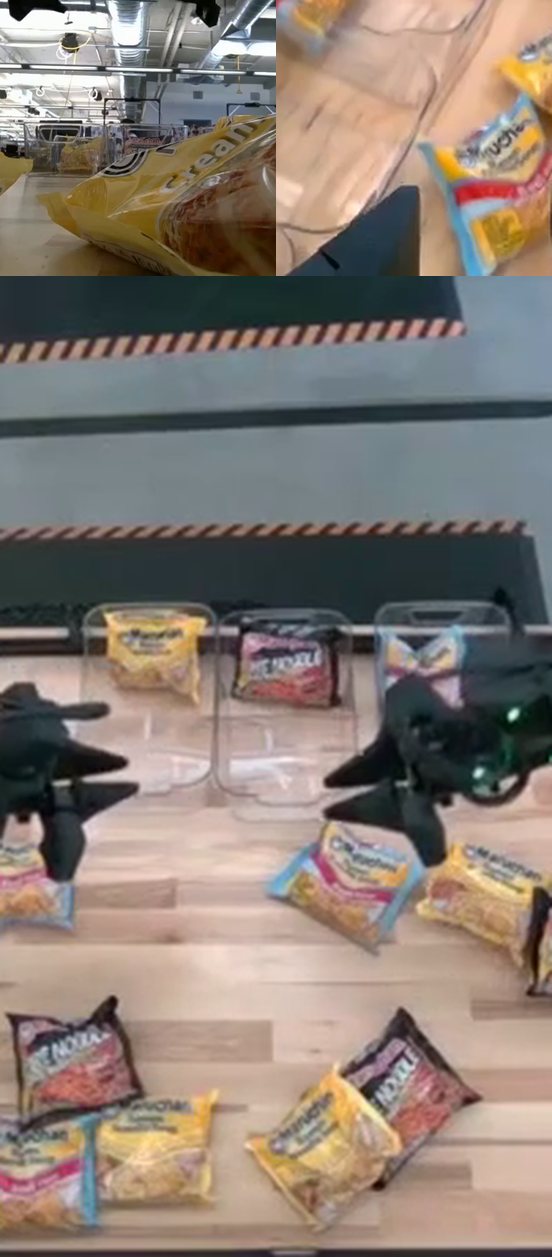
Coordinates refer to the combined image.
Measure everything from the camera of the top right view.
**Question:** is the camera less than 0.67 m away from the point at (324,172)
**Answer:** Yes

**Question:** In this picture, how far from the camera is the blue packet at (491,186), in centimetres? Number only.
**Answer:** 43.0

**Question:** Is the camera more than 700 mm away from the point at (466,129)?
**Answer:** No

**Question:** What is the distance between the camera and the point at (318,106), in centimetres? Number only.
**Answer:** 51.0

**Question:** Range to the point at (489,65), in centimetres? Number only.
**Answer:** 57.8

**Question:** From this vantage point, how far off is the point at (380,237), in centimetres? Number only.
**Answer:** 8.1

